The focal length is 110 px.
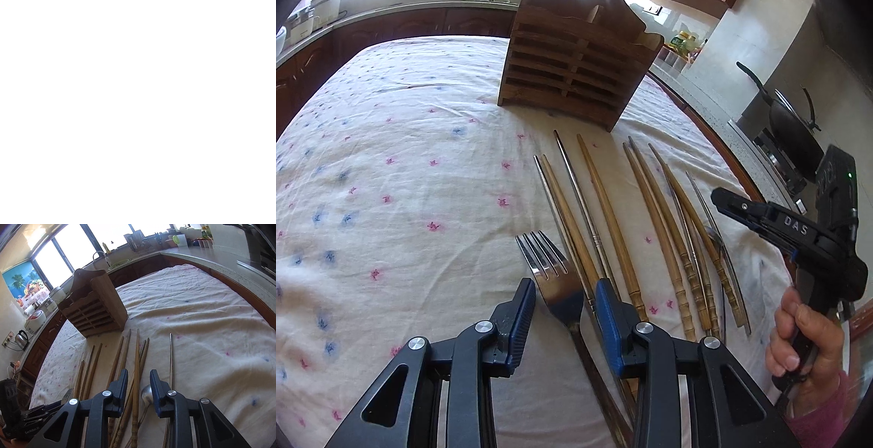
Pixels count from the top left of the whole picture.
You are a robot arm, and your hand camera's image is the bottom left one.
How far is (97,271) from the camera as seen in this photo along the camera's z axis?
21.9 centimetres

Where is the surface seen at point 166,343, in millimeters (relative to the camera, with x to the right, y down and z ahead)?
(49, 12, 189)

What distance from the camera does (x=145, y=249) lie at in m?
1.218

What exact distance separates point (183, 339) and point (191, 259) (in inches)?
19.17

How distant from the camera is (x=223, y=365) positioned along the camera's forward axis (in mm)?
118

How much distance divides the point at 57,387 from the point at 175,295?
41.0 centimetres

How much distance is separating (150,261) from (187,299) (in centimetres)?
109.7

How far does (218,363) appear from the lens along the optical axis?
0.404ft

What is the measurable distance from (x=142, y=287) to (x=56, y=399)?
0.466 m

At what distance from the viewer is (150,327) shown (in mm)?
233

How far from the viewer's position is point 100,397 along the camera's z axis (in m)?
0.069

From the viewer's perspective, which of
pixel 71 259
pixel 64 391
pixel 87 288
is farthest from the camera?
pixel 71 259

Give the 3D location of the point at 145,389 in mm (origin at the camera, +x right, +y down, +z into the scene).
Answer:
(11, 73, 141)

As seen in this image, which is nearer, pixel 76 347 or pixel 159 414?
pixel 159 414

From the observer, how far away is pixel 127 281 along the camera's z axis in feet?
4.013

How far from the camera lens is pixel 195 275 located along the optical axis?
13.32 inches

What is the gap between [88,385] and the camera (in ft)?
0.606

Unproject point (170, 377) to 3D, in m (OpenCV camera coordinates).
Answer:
(0.046, 0.057, 0.142)

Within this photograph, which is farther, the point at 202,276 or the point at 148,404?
the point at 202,276

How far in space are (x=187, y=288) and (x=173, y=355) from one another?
0.741ft

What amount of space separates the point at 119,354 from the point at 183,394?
5.47 inches

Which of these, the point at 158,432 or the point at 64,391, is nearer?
the point at 158,432

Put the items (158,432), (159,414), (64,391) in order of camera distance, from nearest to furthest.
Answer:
1. (159,414)
2. (158,432)
3. (64,391)
